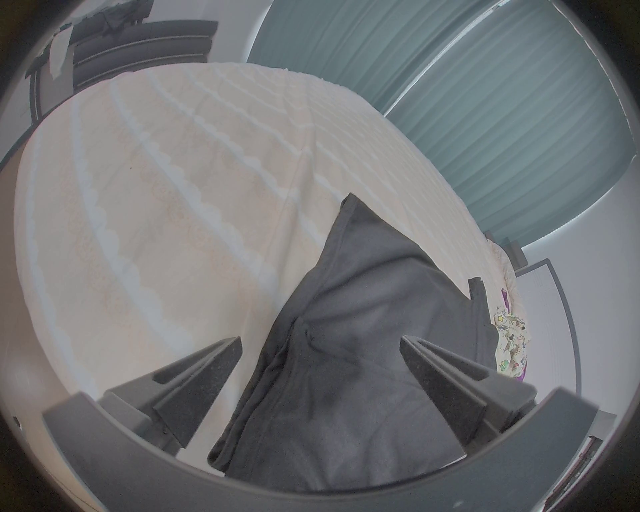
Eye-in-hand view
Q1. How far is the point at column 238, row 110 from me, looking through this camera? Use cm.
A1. I'd estimate 20.8 centimeters.

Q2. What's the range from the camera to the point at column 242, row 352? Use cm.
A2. 10.0 centimeters or so.

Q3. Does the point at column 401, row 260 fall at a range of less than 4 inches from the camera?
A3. no

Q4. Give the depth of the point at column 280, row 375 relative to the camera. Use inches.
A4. I'd estimate 4.0 inches.

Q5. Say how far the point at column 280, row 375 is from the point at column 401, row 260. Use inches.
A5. My estimate is 7.7 inches.

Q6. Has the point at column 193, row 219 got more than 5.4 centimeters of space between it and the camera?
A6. yes

